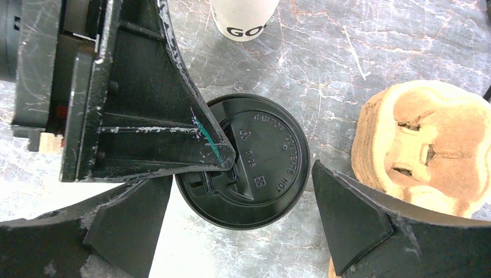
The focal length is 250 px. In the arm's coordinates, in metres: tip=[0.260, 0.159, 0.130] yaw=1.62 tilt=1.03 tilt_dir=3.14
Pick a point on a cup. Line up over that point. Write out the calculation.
Cup: pixel (241, 15)
Going straight down, the gripper lands at: (234, 170)
Error right in the picture ~ 0.004 m
Error up in the picture ~ 0.139 m
Picture right, in the arm's axes = (cos(yaw), sin(yaw)) = (cos(1.62), sin(1.62)) = (-0.049, 0.999)
Picture up, in the arm's axes = (-sin(yaw), cos(yaw)) = (-0.999, -0.049)
Move = error right * picture right + error up * picture up = 0.004 * (-0.049, 0.999) + 0.139 * (-0.999, -0.049) = (-0.139, -0.003) m
Target = tip + move = (0.260, 0.159) + (-0.139, -0.003) = (0.121, 0.156) m
Length of the move = sqrt((-0.139)**2 + (-0.003)**2) = 0.139 m
Already lined up (within 0.02 m)? 0.139 >= 0.02, so no
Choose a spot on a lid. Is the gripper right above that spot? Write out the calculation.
Lid: pixel (242, 197)
Going straight down, the gripper lands at: (234, 170)
Error right in the picture ~ 0.000 m
Error up in the picture ~ -0.017 m
Picture right, in the arm's axes = (cos(yaw), sin(yaw)) = (cos(1.62), sin(1.62)) = (-0.049, 0.999)
Picture up, in the arm's axes = (-sin(yaw), cos(yaw)) = (-0.999, -0.049)
Move = error right * picture right + error up * picture up = 0.000 * (-0.049, 0.999) + (-0.017) * (-0.999, -0.049) = (0.017, 0.001) m
Target = tip + move = (0.260, 0.159) + (0.017, 0.001) = (0.277, 0.160) m
Length of the move = sqrt(0.017**2 + 0.001**2) = 0.017 m
Lined up (within 0.02 m)? 0.017 < 0.02, so yes
